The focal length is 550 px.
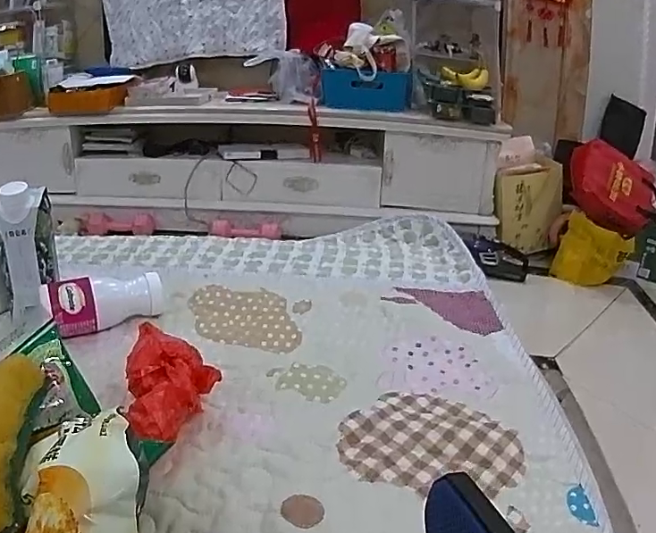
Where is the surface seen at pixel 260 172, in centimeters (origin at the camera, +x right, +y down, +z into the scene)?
(-22.1, -31.9, 185.7)

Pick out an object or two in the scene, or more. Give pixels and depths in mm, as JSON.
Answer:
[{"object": "white bottle", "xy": [105, 300], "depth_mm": 445}, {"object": "red wrapper", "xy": [168, 378], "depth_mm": 346}, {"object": "snack bag", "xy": [70, 529], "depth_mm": 175}]

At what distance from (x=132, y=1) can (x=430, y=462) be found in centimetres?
212.1

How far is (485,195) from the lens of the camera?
1887mm

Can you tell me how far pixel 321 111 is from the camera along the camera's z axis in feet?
5.83

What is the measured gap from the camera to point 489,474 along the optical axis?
1.125 feet

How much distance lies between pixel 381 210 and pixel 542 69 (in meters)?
0.92

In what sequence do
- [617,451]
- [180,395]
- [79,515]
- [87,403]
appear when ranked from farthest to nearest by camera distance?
[617,451]
[180,395]
[87,403]
[79,515]

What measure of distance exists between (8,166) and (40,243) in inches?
66.64

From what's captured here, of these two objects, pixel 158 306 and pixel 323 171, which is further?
pixel 323 171

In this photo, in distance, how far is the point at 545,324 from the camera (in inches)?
62.94

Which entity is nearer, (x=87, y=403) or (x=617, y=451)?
(x=87, y=403)

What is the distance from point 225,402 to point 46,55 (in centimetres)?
199.8

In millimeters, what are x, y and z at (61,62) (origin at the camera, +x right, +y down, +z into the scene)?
(-1015, -856, 1926)

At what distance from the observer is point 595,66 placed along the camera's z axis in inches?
79.52

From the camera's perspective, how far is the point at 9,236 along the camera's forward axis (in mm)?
429

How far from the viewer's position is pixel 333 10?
76.42 inches

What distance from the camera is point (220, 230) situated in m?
1.86
